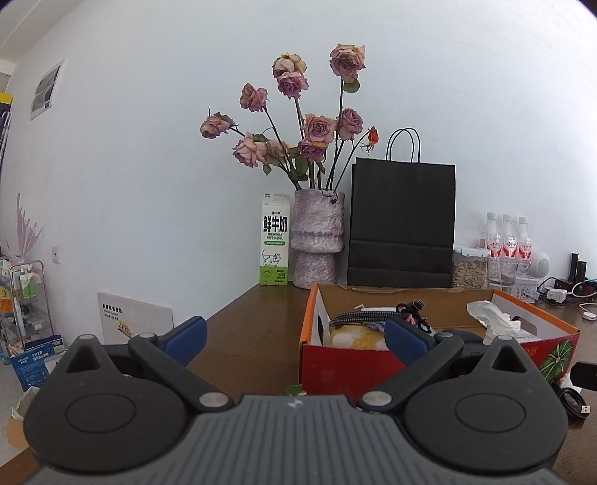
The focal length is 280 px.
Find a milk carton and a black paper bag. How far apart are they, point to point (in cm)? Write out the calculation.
Milk carton: at (276, 204), depth: about 69.2 cm
Black paper bag: at (403, 209), depth: about 62.0 cm
Offset across the image: about 30.1 cm
Depth offset = 69.2 - 62.0 = 7.2 cm
Distance = sqrt(offset across the image^2 + depth offset^2) = sqrt(30.1^2 + 7.2^2) = 30.9 cm
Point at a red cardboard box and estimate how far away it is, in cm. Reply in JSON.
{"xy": [328, 369], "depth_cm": 21.2}
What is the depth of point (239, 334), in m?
0.398
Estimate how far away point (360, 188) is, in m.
0.637
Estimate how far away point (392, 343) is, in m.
0.124
